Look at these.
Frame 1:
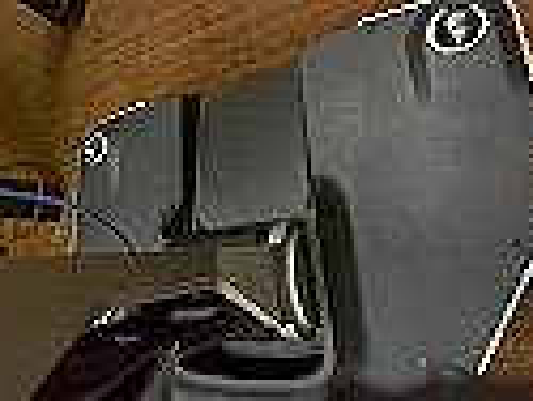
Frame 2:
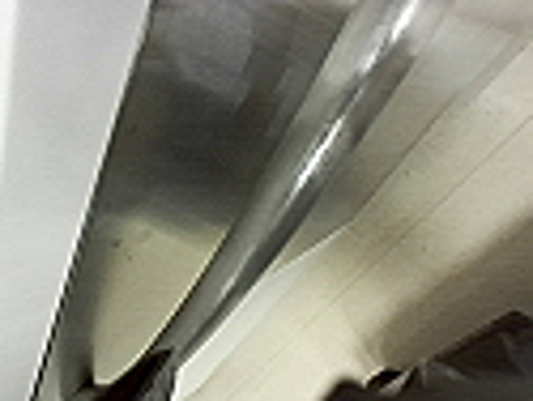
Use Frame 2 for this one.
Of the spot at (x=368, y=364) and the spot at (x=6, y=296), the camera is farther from the spot at (x=368, y=364).
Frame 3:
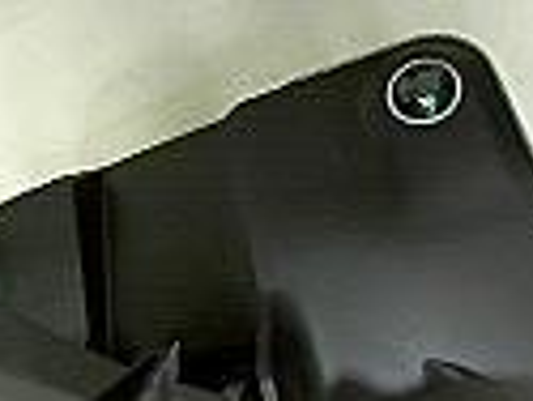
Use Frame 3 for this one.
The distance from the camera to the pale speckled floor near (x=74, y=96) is 29.4 in.
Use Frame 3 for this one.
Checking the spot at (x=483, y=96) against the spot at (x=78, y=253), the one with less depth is the spot at (x=483, y=96).
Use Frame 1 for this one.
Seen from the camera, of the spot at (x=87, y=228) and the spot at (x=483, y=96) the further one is the spot at (x=87, y=228).
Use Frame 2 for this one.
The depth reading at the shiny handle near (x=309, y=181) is 7.1 in.
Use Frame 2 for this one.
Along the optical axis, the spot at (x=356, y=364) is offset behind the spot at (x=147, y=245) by 32.9 in.
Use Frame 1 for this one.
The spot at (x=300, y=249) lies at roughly 14.9 in from the camera.
